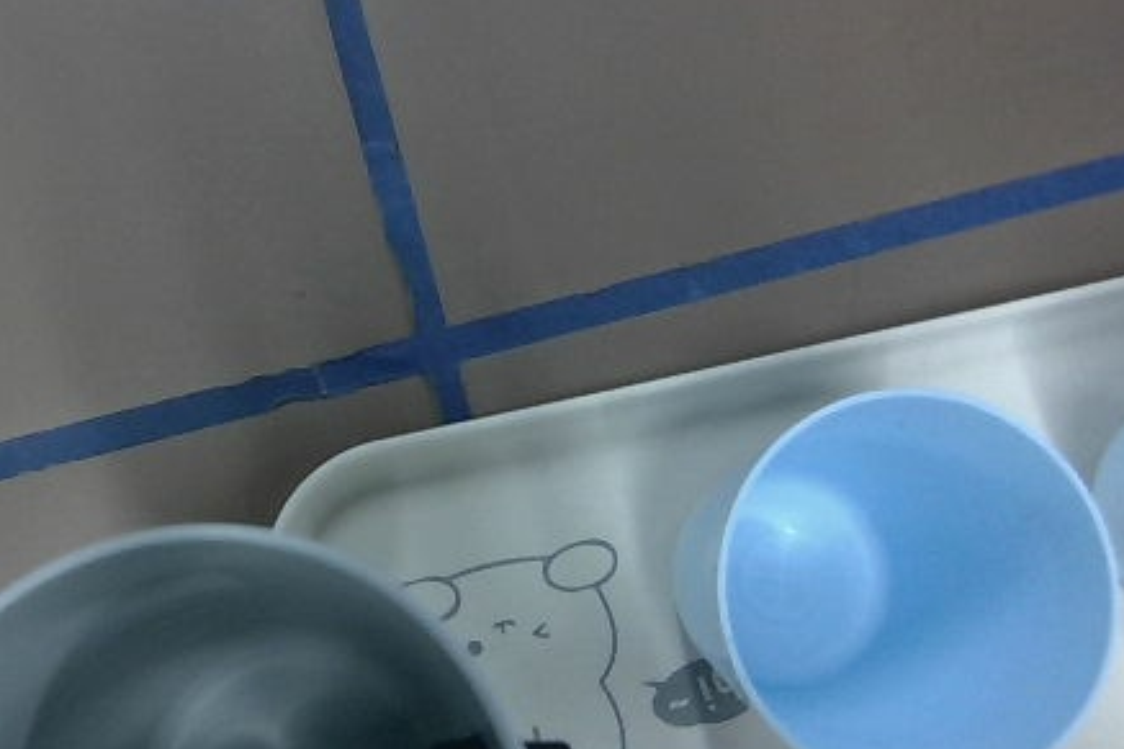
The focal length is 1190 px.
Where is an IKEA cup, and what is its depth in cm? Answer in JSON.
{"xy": [904, 585], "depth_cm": 27.5}
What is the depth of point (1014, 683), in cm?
23.0
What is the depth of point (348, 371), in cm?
30.1
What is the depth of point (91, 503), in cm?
29.4
